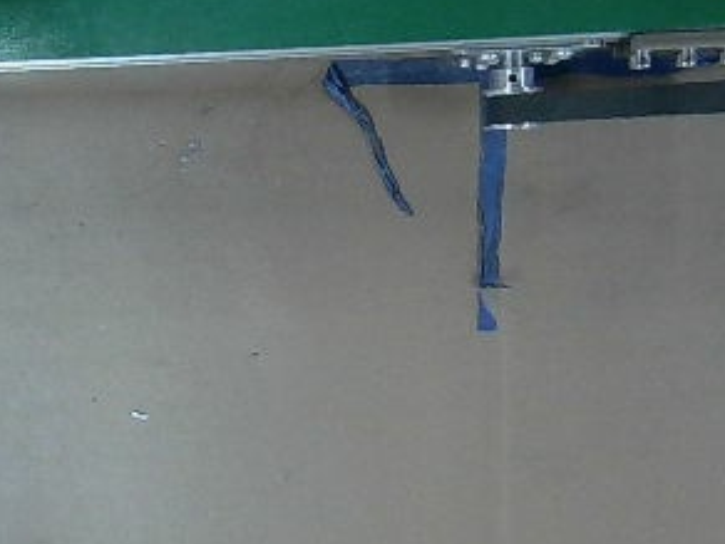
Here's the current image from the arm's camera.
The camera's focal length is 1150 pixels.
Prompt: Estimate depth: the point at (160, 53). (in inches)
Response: 14.9 inches

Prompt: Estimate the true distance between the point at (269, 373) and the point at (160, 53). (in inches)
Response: 5.6 inches

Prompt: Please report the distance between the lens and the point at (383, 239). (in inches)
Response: 18.0 inches

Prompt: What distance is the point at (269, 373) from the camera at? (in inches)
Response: 18.1 inches

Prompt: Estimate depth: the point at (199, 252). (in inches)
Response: 17.9 inches

